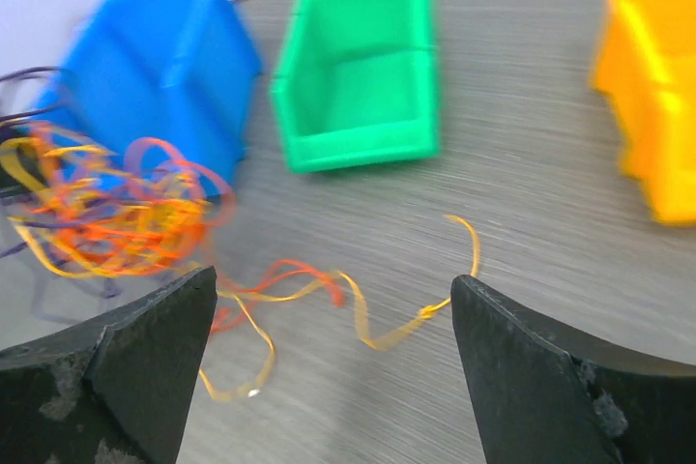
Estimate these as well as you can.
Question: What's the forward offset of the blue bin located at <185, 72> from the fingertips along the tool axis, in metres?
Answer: 0.221 meters

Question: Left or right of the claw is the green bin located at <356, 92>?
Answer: right

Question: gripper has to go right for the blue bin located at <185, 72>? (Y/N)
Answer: N

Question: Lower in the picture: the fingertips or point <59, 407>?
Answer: point <59, 407>

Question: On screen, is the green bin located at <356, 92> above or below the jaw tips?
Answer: above

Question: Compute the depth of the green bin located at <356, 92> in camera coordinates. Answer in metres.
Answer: 0.415 meters

